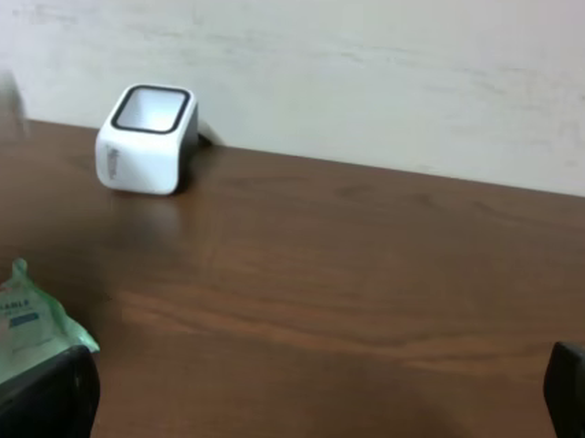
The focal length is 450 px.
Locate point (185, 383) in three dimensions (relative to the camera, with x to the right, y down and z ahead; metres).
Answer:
(-0.068, 0.106, 0.287)

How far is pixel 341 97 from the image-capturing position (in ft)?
1.872

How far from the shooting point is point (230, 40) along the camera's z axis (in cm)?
55.7

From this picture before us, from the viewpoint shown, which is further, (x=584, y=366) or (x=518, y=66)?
(x=518, y=66)

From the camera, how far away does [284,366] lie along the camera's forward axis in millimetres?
305

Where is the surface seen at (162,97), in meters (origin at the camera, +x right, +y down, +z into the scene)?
(-0.148, -0.139, 0.518)

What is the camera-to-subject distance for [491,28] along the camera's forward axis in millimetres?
508

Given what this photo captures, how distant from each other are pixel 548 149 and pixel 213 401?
52.4 centimetres

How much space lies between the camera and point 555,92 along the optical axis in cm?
53.1

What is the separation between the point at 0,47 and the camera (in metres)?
0.604

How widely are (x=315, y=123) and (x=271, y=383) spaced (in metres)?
0.384

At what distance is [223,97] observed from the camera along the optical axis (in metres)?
0.593

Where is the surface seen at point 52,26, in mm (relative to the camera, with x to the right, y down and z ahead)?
(-304, -245, 581)

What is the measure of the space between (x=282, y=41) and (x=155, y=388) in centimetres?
42.6

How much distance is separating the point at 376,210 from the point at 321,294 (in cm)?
16.9

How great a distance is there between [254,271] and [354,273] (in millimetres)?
90

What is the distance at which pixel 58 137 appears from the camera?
605 millimetres

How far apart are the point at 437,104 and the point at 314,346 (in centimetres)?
37.5

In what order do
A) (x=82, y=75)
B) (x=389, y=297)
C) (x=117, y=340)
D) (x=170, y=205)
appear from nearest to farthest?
(x=117, y=340) → (x=389, y=297) → (x=170, y=205) → (x=82, y=75)

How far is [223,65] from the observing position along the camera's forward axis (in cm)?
57.2

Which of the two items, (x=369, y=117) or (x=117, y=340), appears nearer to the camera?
(x=117, y=340)

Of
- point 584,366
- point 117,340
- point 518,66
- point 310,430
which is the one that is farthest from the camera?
point 518,66

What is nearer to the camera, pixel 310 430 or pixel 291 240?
pixel 310 430
